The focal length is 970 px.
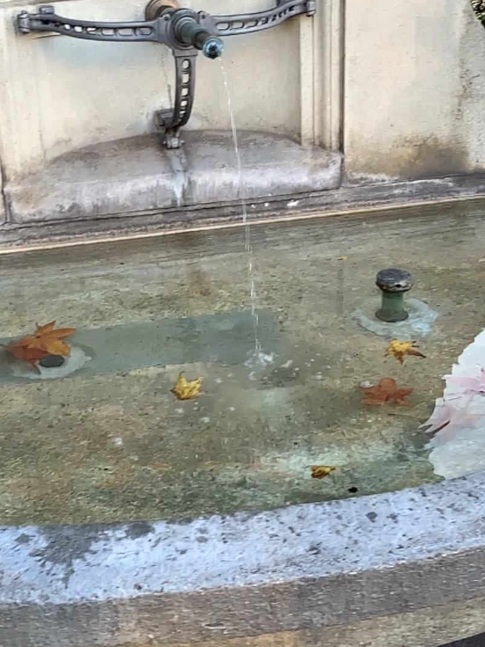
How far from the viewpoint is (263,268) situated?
2.71 metres

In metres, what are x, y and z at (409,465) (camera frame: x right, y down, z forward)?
(0.26, 0.22, 1.52)

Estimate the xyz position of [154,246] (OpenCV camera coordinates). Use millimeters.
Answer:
(-241, -210, 2626)

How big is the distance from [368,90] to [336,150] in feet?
0.60

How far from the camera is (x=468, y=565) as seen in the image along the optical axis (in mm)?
1341

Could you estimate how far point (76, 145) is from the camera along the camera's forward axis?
252 centimetres

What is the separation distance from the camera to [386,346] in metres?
1.98

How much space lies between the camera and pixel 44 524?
53.9 inches

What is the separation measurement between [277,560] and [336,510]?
0.42ft

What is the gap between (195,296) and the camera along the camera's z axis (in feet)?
8.75

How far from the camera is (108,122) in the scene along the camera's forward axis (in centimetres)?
255

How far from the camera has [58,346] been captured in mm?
2622

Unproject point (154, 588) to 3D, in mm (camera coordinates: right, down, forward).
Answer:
(-112, 333, 1263)

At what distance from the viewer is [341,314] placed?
2785 mm

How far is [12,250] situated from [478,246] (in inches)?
52.4
